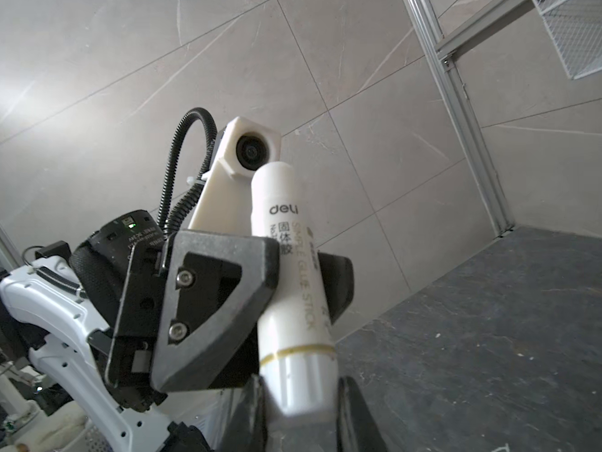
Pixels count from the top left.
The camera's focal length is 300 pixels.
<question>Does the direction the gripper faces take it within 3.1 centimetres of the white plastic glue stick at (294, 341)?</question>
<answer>yep</answer>
